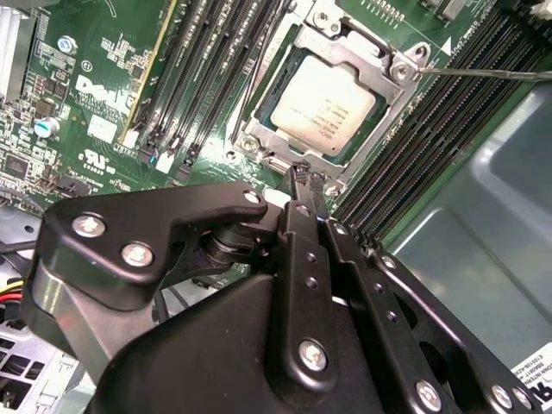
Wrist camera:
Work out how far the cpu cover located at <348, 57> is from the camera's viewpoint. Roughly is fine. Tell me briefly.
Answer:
The range from the camera to the cpu cover located at <348, 57> is 6 inches.
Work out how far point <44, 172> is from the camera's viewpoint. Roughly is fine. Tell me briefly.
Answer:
The range from the camera to point <44, 172> is 7 inches.
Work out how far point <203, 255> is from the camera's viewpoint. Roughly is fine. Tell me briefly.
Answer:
The range from the camera to point <203, 255> is 4 inches.
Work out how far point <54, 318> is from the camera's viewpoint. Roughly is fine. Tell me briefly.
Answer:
The range from the camera to point <54, 318> is 3 inches.
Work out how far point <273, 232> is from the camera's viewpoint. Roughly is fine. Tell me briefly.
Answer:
The range from the camera to point <273, 232> is 5 inches.
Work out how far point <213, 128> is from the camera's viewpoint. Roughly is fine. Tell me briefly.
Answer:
The range from the camera to point <213, 128> is 7 inches.
